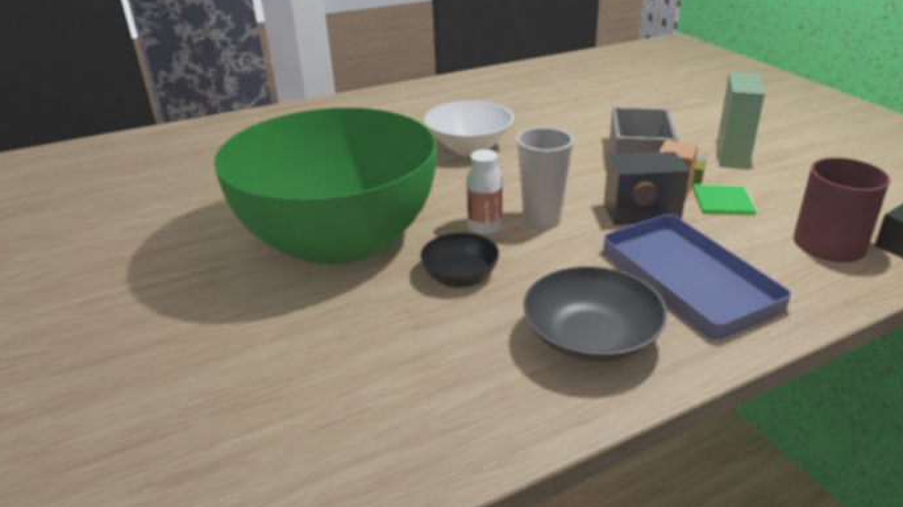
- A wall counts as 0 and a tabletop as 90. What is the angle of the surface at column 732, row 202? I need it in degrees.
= 90
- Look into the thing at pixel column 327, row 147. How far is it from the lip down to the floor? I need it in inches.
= 4.3
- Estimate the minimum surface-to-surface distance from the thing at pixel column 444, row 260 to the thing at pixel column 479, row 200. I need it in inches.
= 1.6
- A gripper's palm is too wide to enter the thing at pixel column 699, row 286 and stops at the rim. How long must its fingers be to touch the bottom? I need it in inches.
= 0.7
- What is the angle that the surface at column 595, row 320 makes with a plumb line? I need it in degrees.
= 90
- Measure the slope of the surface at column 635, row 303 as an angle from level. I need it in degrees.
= 44
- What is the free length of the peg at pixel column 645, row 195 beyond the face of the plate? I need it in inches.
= 0.4
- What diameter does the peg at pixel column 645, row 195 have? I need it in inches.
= 1.1
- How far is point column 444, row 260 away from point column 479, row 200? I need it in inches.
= 3.4
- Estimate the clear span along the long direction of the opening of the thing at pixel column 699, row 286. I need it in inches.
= 7.4
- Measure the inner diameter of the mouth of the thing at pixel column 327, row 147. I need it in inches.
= 9.4
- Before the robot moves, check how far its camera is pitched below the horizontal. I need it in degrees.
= 33
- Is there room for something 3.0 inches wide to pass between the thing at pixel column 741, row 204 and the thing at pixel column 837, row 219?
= nope
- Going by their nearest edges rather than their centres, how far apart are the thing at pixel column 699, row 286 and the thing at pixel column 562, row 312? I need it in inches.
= 1.2
